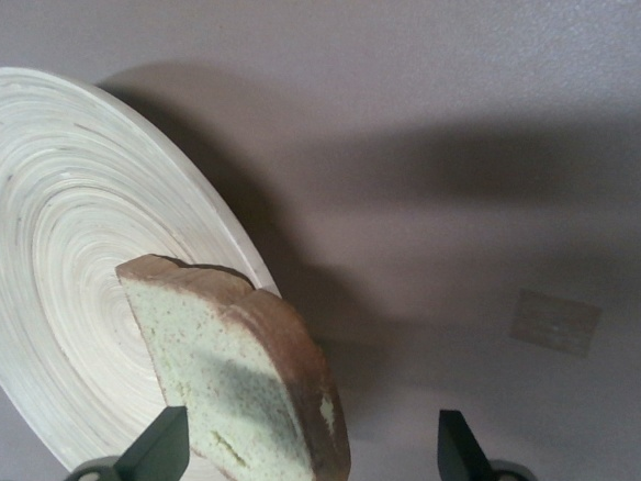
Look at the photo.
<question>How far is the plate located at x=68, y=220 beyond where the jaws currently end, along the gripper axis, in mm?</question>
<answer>approximately 101 millimetres</answer>
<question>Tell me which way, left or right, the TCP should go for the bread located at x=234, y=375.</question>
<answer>left</answer>
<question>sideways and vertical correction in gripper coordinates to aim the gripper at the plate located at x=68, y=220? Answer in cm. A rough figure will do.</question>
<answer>left by 16 centimetres, up by 8 centimetres</answer>
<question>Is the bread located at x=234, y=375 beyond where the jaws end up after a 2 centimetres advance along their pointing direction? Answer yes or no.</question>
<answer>no</answer>
